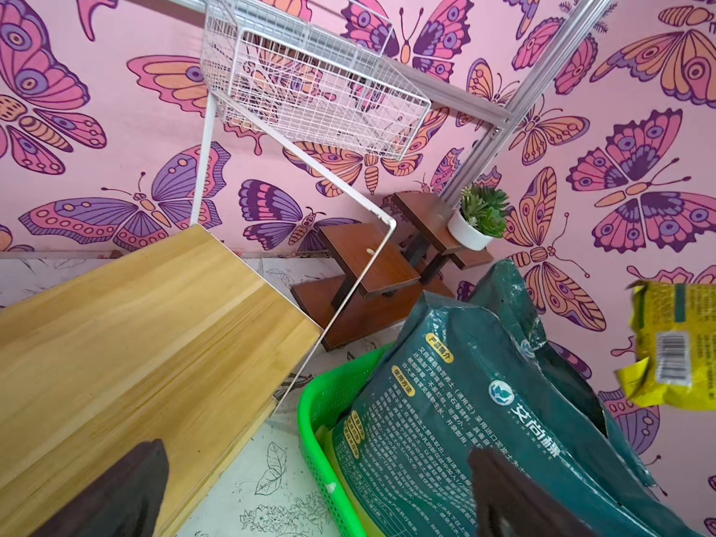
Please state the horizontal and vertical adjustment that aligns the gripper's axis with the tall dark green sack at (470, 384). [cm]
right: 13.3 cm / down: 11.3 cm
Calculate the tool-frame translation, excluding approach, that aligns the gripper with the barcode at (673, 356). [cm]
right: 26.7 cm / down: 6.8 cm
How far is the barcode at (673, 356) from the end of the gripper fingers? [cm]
approx. 30.4 cm
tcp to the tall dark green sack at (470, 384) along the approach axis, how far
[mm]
approx. 148 mm
